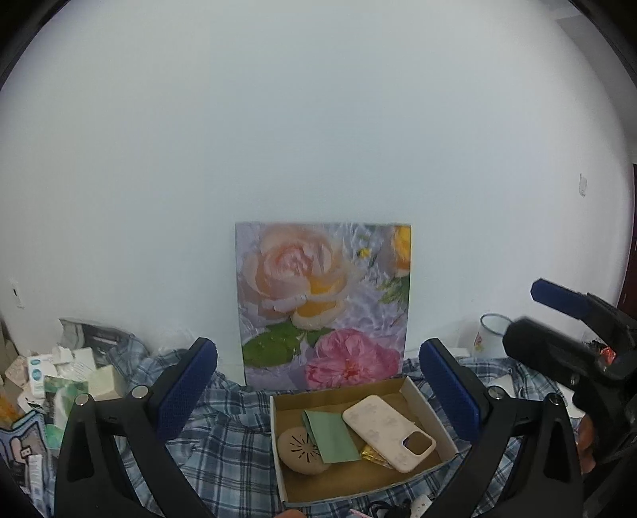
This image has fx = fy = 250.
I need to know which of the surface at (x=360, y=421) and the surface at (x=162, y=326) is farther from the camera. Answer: the surface at (x=162, y=326)
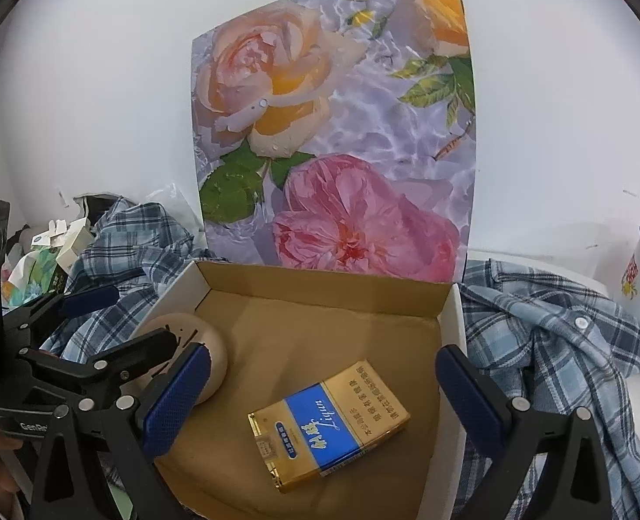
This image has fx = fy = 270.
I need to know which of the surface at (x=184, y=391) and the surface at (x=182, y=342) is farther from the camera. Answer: the surface at (x=182, y=342)
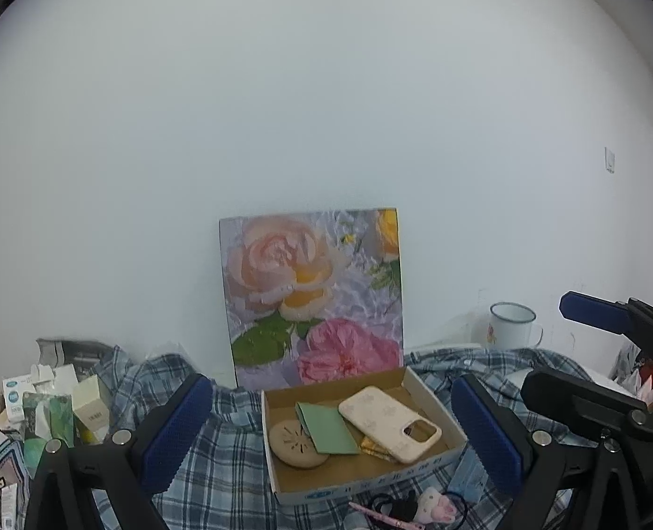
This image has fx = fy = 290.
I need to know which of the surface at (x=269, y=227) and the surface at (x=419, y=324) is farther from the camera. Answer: the surface at (x=419, y=324)
